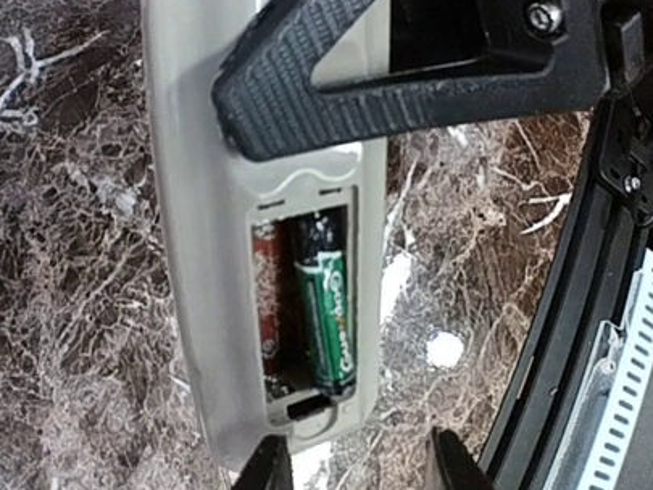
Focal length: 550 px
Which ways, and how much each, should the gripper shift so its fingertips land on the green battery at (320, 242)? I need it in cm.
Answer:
left 1 cm, then up 3 cm, then forward 3 cm
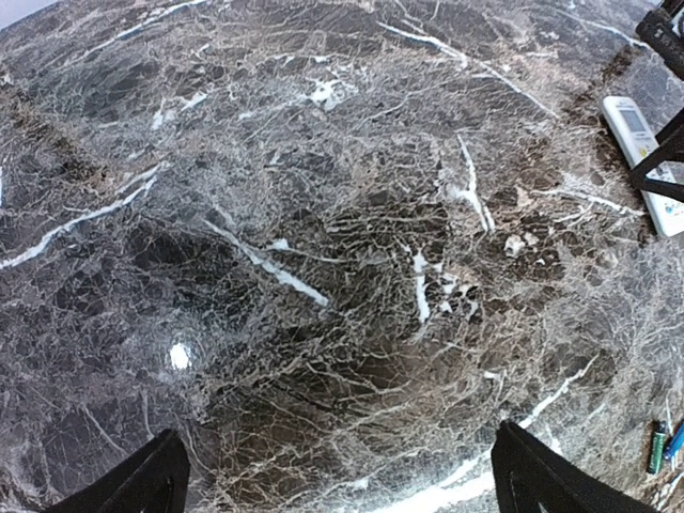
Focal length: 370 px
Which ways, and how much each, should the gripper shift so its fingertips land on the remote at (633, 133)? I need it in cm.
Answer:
right 25 cm, then up 9 cm, then forward 19 cm
